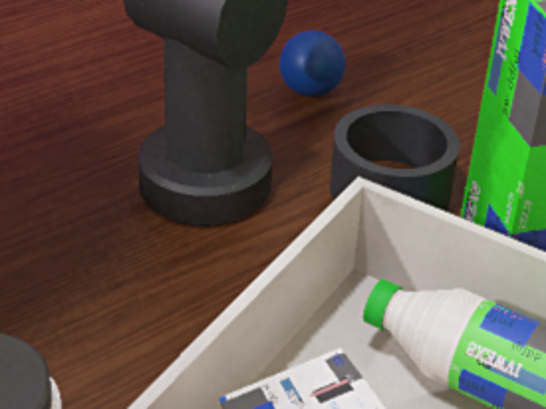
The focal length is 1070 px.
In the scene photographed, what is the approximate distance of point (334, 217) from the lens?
2.217ft

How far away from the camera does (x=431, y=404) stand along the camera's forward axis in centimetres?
65.0

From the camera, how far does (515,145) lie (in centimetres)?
69.6

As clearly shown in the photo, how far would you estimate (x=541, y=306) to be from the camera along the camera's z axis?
0.668 metres

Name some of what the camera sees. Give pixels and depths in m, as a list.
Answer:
- ball (312,64): 0.883 m
- bottle (509,362): 0.612 m

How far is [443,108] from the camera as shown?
0.917 meters

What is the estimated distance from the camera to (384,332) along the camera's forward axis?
0.697m
